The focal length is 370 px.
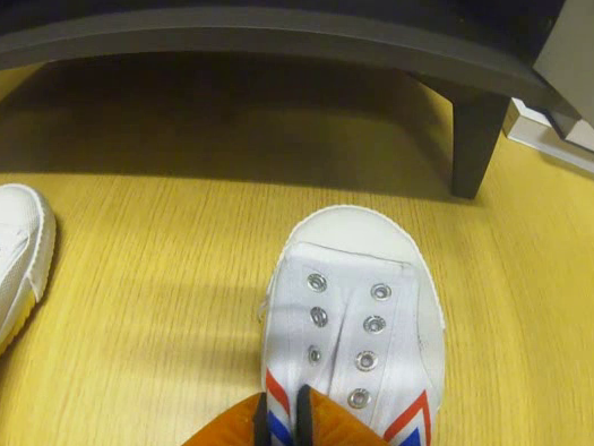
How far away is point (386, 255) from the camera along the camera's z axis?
0.165 metres

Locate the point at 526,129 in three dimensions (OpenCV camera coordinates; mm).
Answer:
(241, -116, 316)

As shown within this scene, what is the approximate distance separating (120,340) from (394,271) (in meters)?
0.136

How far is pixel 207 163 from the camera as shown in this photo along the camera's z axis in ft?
0.773

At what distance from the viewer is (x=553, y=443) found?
0.128 m

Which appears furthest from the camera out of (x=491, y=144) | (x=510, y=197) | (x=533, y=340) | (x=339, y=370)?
(x=510, y=197)

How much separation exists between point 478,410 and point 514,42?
240mm

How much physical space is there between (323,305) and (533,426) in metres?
0.147

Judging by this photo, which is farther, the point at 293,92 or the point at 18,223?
the point at 293,92

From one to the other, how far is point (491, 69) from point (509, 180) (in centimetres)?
16.3

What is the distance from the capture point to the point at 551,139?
0.313 m

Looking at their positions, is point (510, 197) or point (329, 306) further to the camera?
point (510, 197)

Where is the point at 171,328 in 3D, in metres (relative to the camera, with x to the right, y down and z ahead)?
(-0.060, 0.057, 0.160)

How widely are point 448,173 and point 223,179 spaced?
0.167 m

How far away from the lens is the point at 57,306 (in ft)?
0.513

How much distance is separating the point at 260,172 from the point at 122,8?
152 millimetres

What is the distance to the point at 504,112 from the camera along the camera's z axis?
0.191 m

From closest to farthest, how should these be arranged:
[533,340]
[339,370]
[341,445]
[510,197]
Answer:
[341,445] < [339,370] < [533,340] < [510,197]

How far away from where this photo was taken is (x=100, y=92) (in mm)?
285

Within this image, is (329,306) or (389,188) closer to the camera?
(329,306)

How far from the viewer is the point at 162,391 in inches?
5.48

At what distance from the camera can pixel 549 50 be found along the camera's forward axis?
132mm

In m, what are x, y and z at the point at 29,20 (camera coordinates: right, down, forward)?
(-0.178, -0.163, 0.157)
